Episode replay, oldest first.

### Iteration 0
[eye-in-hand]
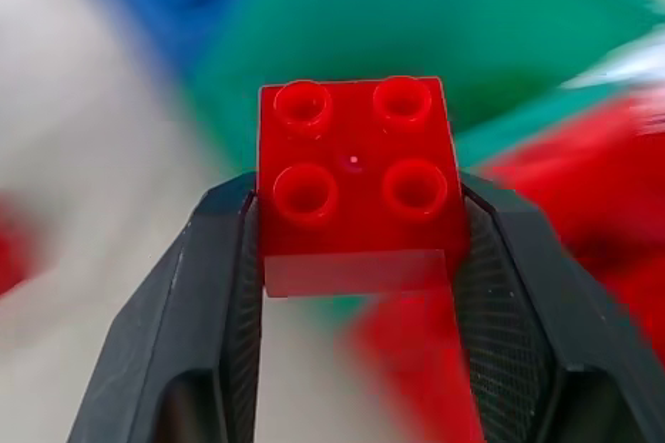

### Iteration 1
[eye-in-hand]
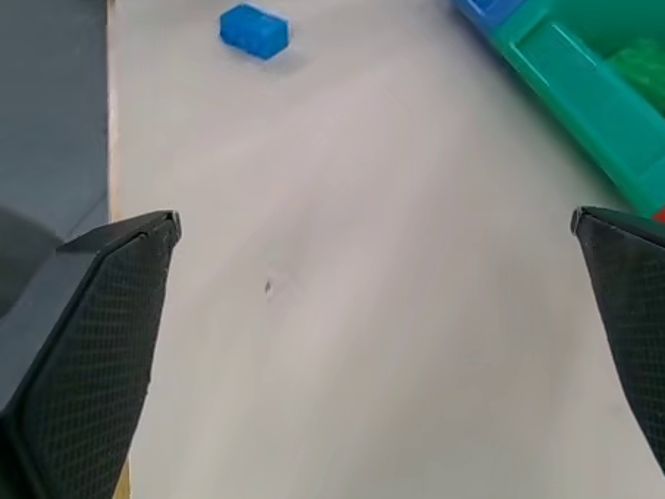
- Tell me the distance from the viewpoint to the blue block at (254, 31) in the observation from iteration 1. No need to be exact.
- 29 centimetres
